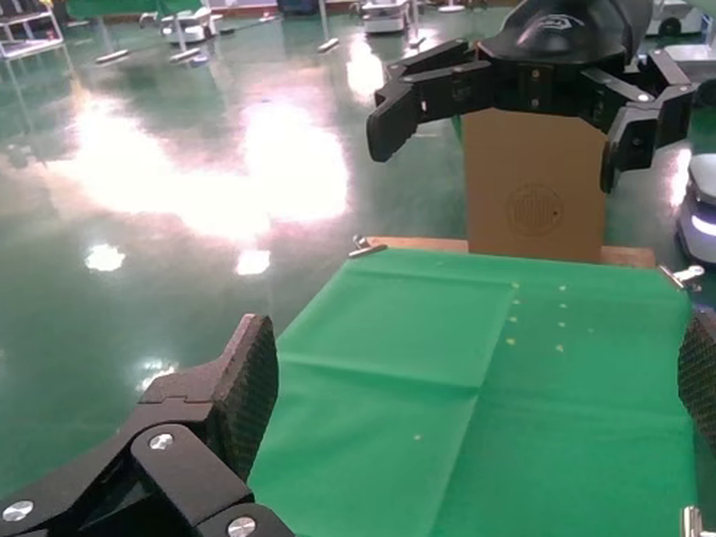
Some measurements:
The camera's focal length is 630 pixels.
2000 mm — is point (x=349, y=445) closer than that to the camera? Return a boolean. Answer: True
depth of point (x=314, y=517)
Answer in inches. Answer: 25.9 in
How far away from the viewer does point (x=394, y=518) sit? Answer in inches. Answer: 25.5 in
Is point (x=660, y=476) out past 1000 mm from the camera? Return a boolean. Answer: False
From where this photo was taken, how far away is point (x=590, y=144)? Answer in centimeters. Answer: 174.9 cm
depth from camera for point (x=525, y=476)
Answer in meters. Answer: 0.680 m
